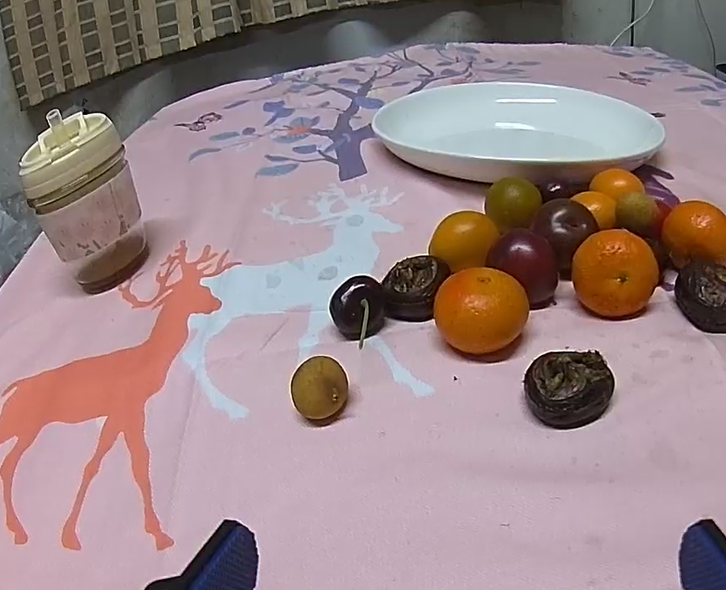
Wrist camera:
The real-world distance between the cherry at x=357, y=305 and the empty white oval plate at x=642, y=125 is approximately 34.5 cm.
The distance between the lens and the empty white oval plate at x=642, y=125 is 41.3 cm.
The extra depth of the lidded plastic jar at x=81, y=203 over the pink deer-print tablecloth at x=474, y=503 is 14.9 cm.
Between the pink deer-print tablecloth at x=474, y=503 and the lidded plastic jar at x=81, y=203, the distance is 31.4 cm.
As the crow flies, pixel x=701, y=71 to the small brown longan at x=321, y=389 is 80.1 cm.
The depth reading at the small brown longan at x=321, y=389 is 21.1 cm.
